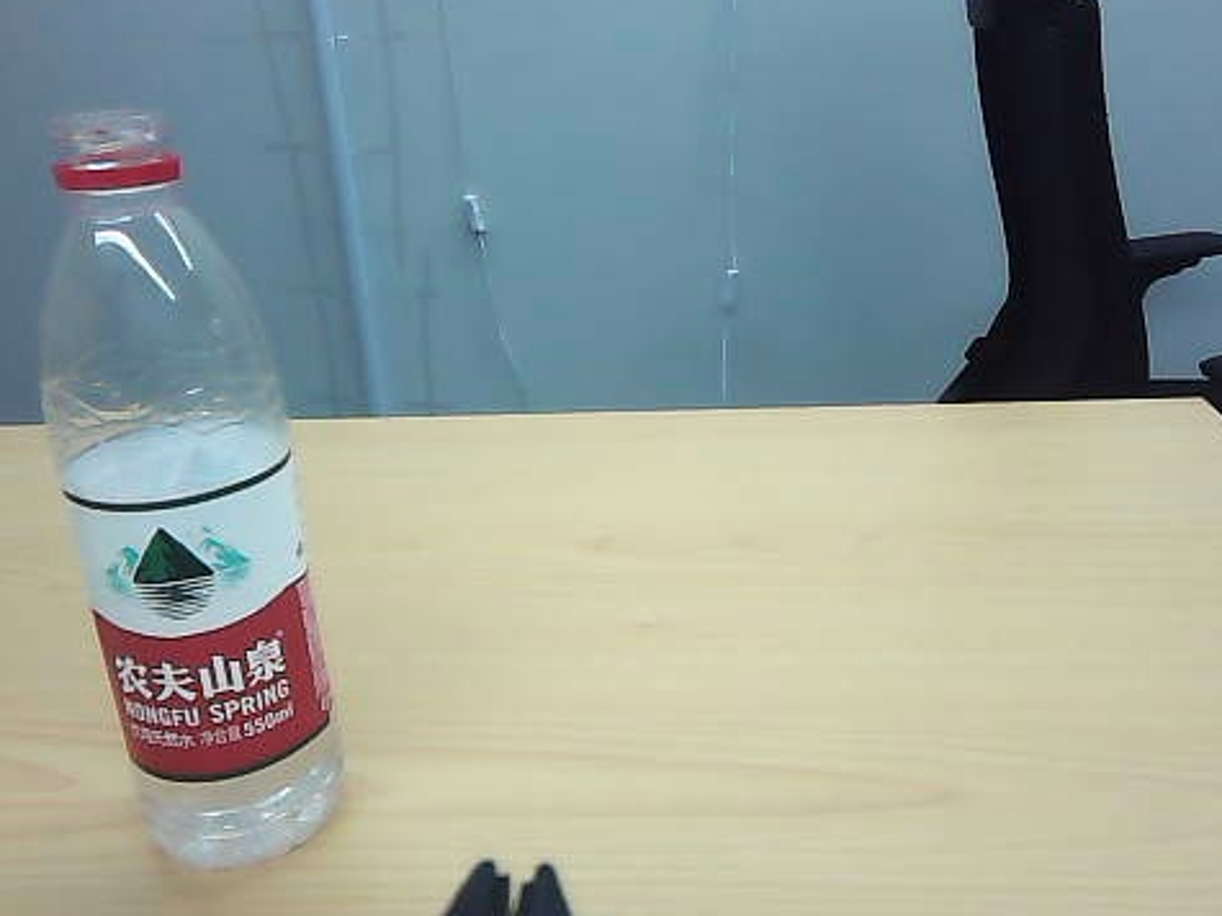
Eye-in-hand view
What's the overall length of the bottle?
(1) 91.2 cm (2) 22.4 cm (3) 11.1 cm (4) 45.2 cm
(2)
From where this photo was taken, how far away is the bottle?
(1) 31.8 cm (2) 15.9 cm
(1)
